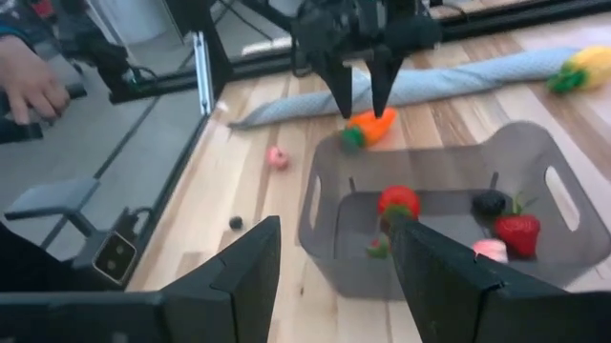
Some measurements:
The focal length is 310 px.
Is the fingertip distance to the carrot at (370, 128) shorter than 39 cm?
(A) Yes
(B) No
A
In which lateral direction, left or right, does the tupperware at (431, 206) sit relative to the gripper?
(A) right
(B) left
A
If I'm looking through this camera, how far away is the tupperware at (431, 206)?
(A) 31.8 cm
(B) 49.0 cm
(C) 20.6 cm
(D) 13.4 cm
A
